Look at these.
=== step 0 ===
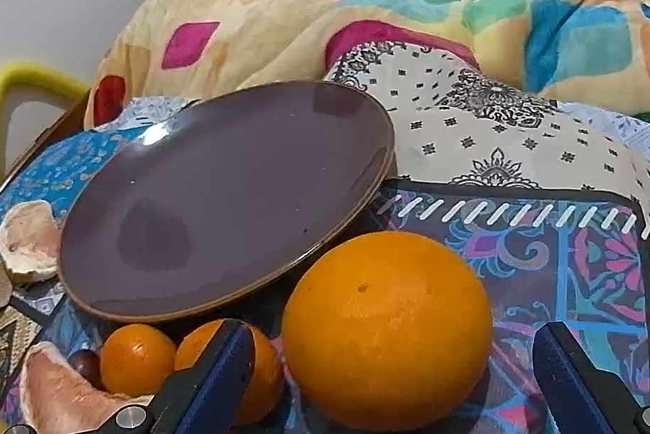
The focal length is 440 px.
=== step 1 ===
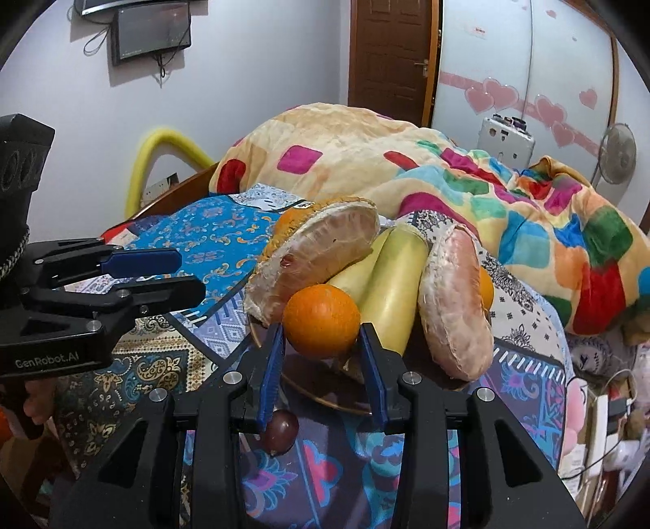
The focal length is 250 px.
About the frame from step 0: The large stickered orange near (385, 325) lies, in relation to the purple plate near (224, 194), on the right side of it in the image.
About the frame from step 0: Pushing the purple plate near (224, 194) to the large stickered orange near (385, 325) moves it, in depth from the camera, closer
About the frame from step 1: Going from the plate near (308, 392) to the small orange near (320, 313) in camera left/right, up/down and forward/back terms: 6 millimeters right, 49 millimeters up and 22 millimeters back.
